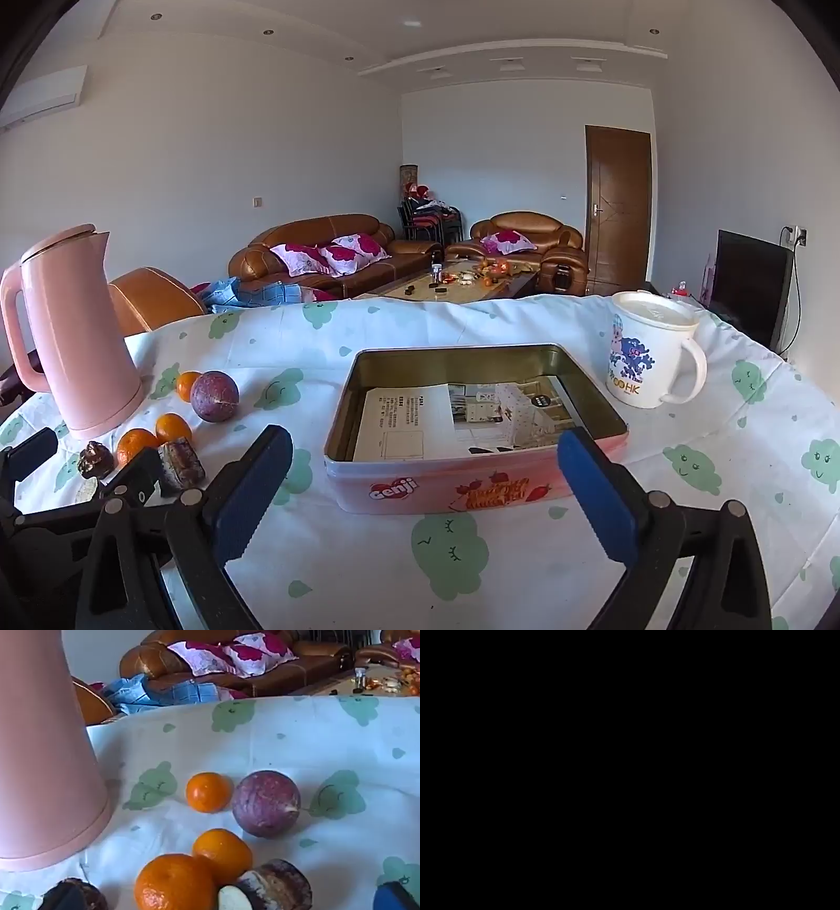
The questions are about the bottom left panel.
Can I get the width of the purple passion fruit near (266, 804)?
approximately 5.2 centimetres
distance from the purple passion fruit near (266, 804) to the pink kettle near (6, 727)?
approximately 20.1 centimetres
